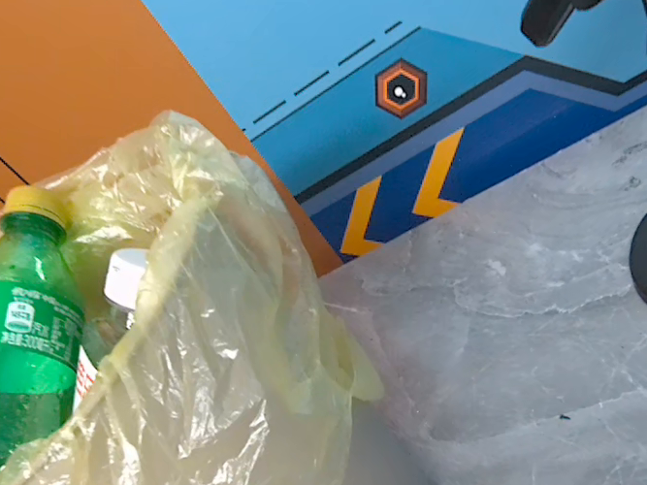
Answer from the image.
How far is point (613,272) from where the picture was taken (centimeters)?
45 centimeters

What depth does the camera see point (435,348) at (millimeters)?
499 millimeters

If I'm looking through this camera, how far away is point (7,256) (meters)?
0.34 meters

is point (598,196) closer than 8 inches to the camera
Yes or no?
No

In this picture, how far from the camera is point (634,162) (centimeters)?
51 centimeters

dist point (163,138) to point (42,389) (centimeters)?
12 centimeters

